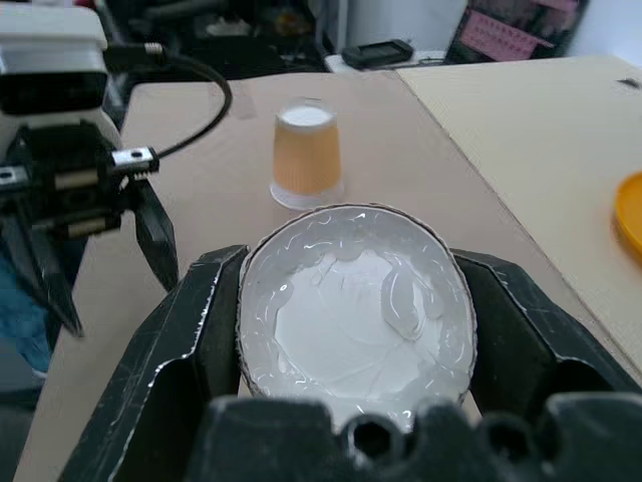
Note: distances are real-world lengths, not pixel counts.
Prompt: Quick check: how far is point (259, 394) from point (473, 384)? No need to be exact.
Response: 5 centimeters

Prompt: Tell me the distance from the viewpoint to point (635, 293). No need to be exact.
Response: 33 centimeters

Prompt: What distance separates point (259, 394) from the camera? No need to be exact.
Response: 8 centimeters

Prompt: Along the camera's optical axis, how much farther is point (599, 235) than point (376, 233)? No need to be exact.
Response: 28 centimeters

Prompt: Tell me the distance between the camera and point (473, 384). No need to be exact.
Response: 8 centimeters

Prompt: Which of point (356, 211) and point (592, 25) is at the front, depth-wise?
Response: Point (356, 211)

